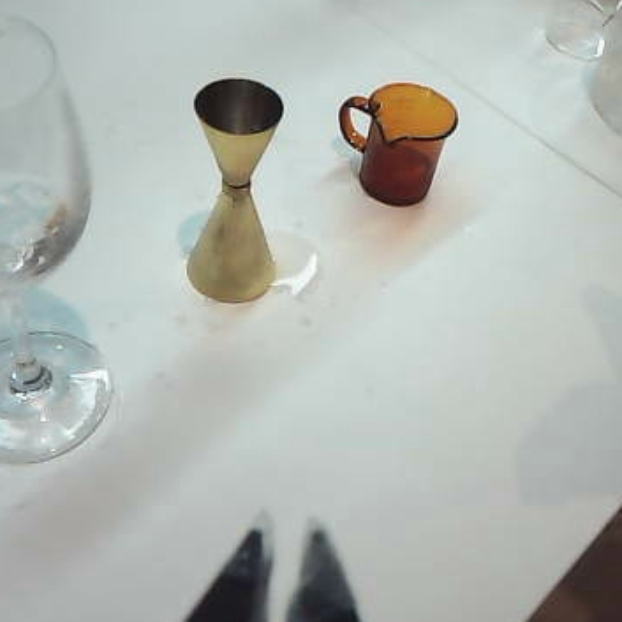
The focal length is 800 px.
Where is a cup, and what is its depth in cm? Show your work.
Location: (413, 118)
Opposite edges: (385, 85), (425, 194)
Apparent size = √((425 − 385)² + (194 − 85)²) = 116 px
Physical size ≈ 7.6 cm
Distance from the camera = focal length × physical size ÷ apparent size = 800 × 7.6 ÷ 116 = 52.4 cm
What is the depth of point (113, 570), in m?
0.351
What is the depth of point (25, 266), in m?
0.291
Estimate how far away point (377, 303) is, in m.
0.475
